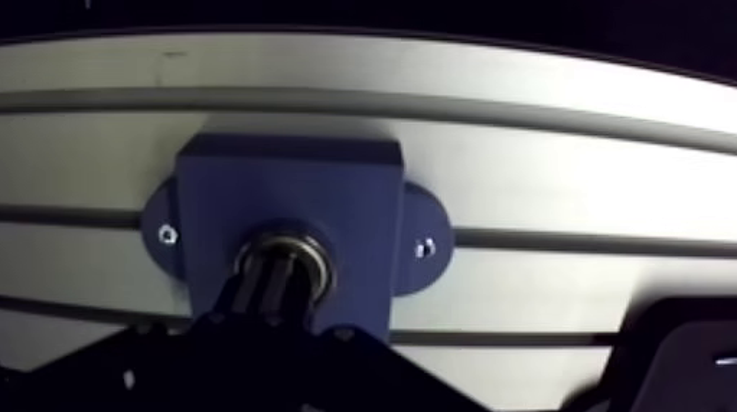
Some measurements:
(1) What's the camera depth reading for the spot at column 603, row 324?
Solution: roughly 23.1 centimetres
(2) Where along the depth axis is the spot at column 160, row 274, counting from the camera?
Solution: roughly 22.0 centimetres
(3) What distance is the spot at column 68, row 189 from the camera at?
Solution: roughly 20.4 centimetres
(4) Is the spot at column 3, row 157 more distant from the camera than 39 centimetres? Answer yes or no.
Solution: no
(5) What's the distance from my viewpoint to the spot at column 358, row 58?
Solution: roughly 18.5 centimetres
